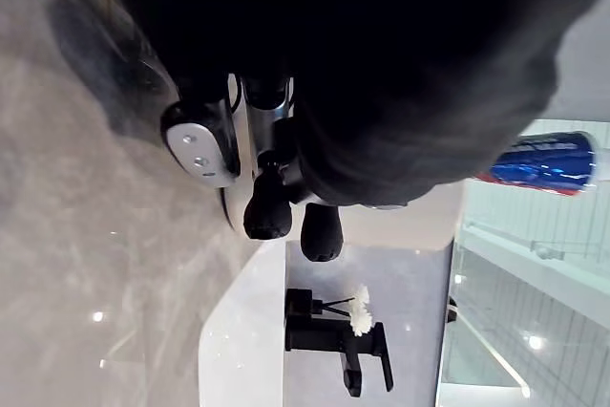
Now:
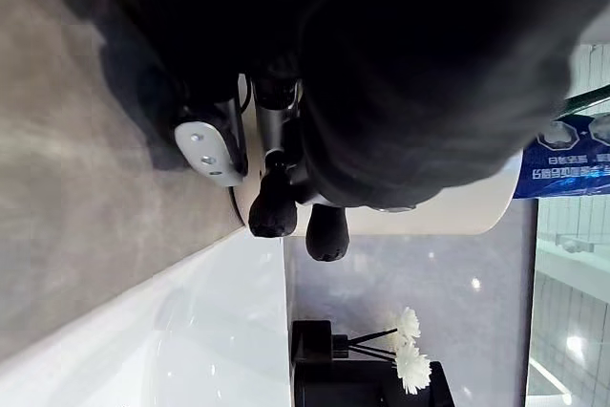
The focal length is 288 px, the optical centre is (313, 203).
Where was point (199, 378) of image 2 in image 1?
[232, 313]
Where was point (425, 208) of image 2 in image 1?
[359, 229]
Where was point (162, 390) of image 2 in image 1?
[212, 317]
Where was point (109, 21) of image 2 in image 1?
on the gripper
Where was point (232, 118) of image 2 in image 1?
on the gripper
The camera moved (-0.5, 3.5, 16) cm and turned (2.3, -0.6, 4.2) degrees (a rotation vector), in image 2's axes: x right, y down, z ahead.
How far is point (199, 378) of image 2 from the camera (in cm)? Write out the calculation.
Same point in image 1: (232, 313)
Lens distortion: small
Without the rotation = (232, 313) rotated by (-2.3, 0.6, -4.2) degrees = (243, 332)
Parallax in y = 332 − 378 = -46 px
Pixels from centre = 332 − 203 = 129 px
Depth = (focal length × move down − pixels from centre × move ahead) / parallax = (288 × 3.5 − 129 × 16) / (-46) = (1008 − 2064) / (-46) = -1056 / (-46) = 23.0 cm
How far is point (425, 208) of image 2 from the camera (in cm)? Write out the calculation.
Same point in image 1: (359, 229)
Lens distortion: small
Without the rotation = (359, 229) rotated by (-2.3, 0.6, -4.2) degrees = (365, 237)
Parallax in x = 365 − 425 = -60 px
Pixels from centre = 365 − 313 = 52 px
Depth = (focal length × move right − pixels from centre × move ahead) / parallax = (288 × (-0.5) − 52 × 16) / (-60) = (-144 − 832) / (-60) = -976 / (-60) = 16.3 cm
